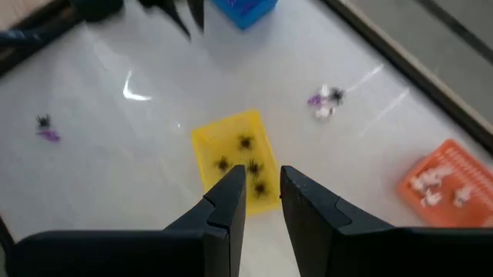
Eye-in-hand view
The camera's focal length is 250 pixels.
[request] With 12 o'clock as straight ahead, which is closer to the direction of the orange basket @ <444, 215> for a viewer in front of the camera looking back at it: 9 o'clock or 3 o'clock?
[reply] 9 o'clock
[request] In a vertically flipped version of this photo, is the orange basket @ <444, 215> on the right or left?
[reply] right
